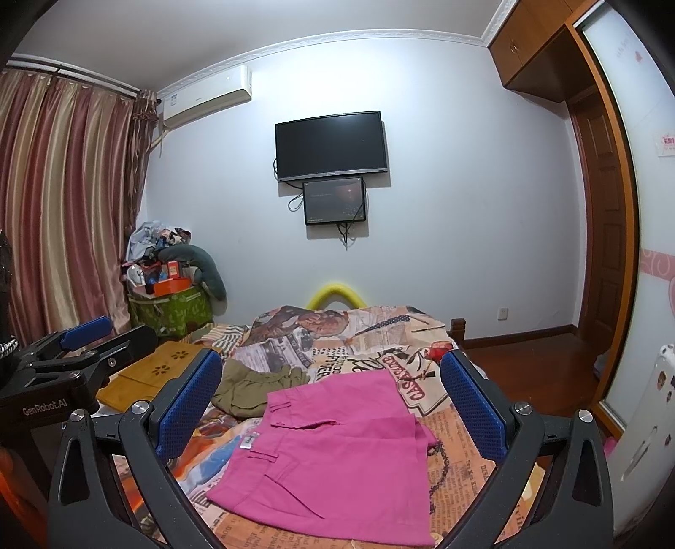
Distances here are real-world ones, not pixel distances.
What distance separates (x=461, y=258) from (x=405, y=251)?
408 millimetres

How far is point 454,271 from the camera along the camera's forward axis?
1.67 meters

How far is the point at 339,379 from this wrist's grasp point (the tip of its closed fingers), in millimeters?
510

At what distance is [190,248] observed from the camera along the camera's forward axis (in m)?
1.72

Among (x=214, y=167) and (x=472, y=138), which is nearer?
(x=472, y=138)

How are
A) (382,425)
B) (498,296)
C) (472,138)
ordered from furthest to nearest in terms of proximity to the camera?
(498,296) → (472,138) → (382,425)

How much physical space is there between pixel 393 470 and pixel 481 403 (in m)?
0.37

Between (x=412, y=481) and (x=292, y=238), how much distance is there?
164.8 centimetres

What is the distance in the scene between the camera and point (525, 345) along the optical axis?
1625mm

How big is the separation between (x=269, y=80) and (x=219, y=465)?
2254 mm

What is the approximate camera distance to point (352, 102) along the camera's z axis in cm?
152.2

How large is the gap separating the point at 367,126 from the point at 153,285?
179.7 cm

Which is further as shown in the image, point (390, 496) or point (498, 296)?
point (498, 296)

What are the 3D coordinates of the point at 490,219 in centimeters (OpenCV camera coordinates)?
(112.6, -43.0, 155.2)

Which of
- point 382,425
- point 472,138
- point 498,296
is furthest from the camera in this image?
point 498,296

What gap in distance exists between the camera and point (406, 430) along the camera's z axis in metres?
0.41

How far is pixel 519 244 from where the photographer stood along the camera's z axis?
1549 mm

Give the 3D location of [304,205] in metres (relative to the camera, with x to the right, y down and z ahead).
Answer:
(-0.167, -0.489, 1.649)

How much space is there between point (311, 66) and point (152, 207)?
5.991 ft

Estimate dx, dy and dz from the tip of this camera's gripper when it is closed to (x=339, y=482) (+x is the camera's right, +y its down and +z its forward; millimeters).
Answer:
(13, 256, 166)

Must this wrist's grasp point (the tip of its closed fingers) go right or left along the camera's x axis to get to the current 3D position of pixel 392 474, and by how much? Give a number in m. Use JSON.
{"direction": "right", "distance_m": 0.098}

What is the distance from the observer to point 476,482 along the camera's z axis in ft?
0.89

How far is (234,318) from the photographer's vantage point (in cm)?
197.4

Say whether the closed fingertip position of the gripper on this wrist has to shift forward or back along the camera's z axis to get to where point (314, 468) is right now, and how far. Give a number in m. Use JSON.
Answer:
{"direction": "forward", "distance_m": 0.190}

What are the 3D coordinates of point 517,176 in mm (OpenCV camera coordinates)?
(1379, -767, 1445)

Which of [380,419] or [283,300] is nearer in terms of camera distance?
[380,419]

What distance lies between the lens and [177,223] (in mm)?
1905
